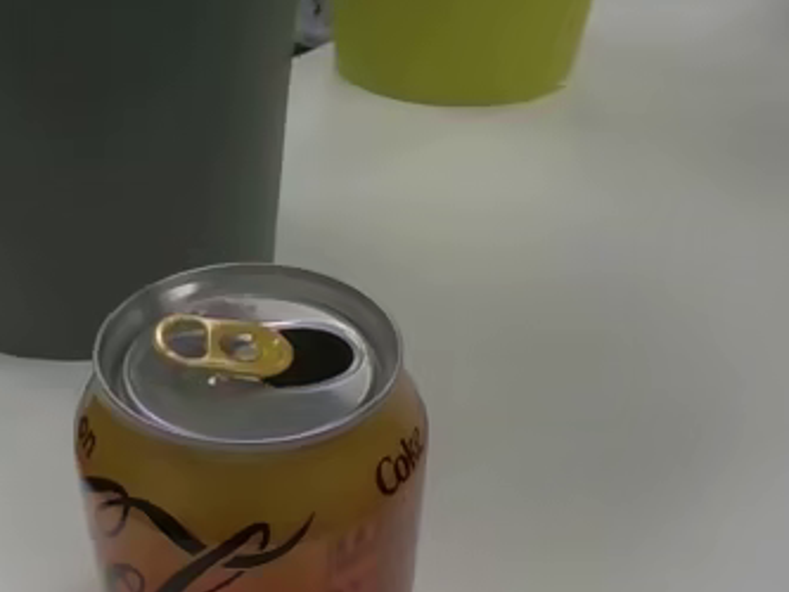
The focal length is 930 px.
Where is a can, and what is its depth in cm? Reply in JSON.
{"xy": [252, 486], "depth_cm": 14.9}
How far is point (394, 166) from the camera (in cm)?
51.2
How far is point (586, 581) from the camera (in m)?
0.286
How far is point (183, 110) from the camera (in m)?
0.320
